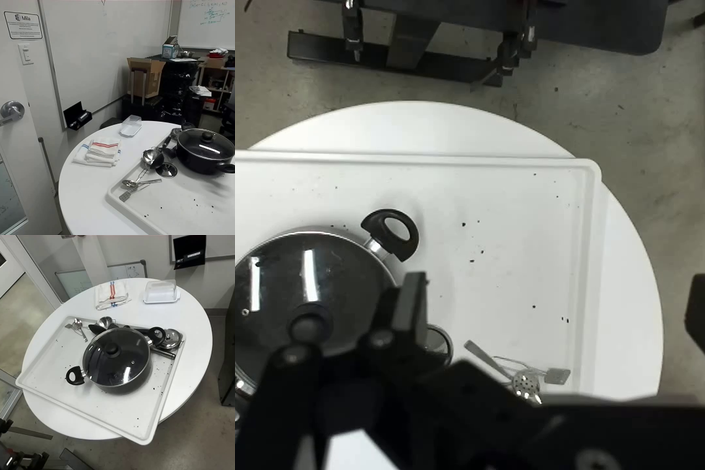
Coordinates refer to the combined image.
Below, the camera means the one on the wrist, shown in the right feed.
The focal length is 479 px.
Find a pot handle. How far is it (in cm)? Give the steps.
Pixel: (406, 246)
Opposite edges: (373, 213), (416, 250)
Span in pixels = sqrt((416 - 373)^2 + (250 - 213)^2) = 57 px
True span: about 8.1 cm
Depth = focal length * true span / span in pixels = 479 * 8.1 / 57 = 68.1 cm
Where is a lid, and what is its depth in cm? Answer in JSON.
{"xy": [276, 294], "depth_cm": 66.0}
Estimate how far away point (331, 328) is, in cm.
67.1
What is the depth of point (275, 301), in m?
0.66
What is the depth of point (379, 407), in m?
0.12
